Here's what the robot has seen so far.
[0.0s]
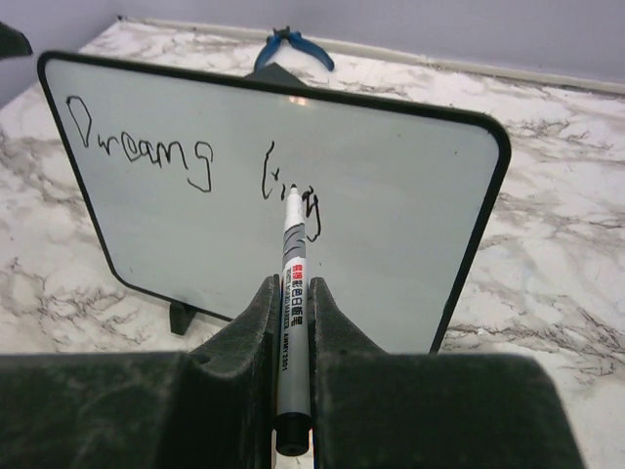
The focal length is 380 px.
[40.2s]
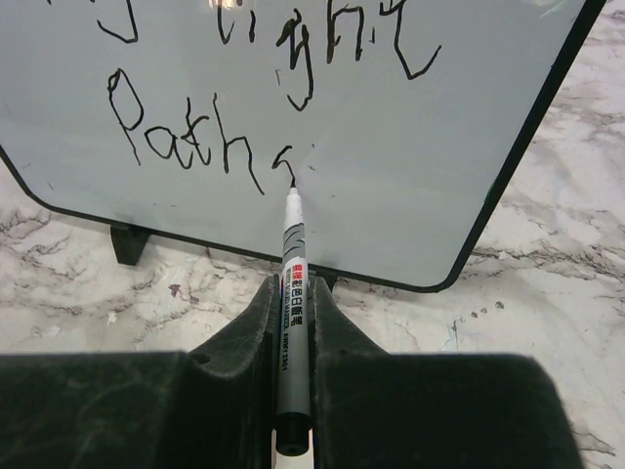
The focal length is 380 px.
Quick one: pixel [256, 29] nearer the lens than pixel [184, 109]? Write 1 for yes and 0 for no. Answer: 1
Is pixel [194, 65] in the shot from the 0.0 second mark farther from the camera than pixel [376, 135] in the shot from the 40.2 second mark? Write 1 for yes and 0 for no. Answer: 1
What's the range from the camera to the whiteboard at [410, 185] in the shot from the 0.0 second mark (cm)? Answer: 20.7 centimetres
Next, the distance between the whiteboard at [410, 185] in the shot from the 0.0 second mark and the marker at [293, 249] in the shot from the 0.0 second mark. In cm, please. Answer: 8.6 centimetres
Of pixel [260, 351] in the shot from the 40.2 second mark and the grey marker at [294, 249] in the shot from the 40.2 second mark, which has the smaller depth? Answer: Pixel [260, 351] in the shot from the 40.2 second mark
